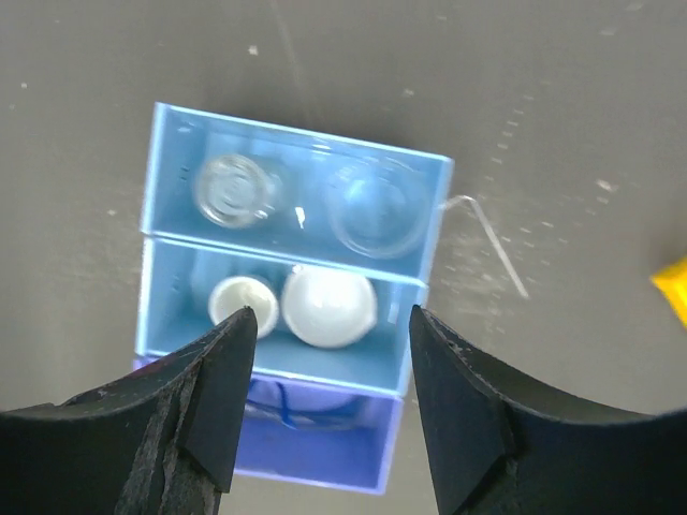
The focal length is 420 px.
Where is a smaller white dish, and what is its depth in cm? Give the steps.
Pixel: (237, 292)
Opposite edges: (212, 294), (278, 315)
Span in the image = sqrt((278 - 212)**2 + (315 - 294)**2) = 69 px
True span ~ 4.7 cm
Distance = focal length * true span / span in the image = 420 * 4.7 / 69 = 28.6 cm
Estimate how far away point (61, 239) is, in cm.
32.3
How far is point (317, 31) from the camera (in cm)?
29.3
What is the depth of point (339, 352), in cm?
30.2
